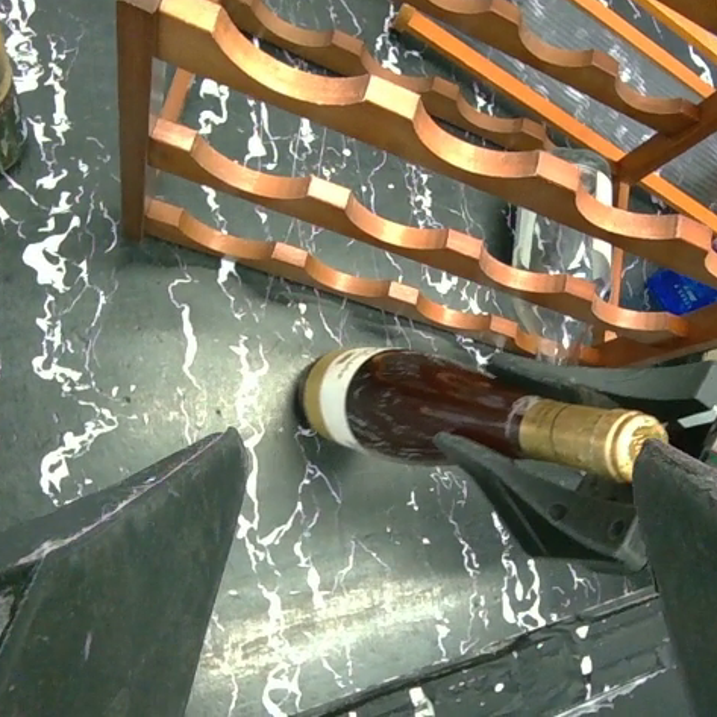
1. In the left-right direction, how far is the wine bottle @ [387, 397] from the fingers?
left 0.03 metres
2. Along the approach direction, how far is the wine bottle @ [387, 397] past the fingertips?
around 0.14 metres
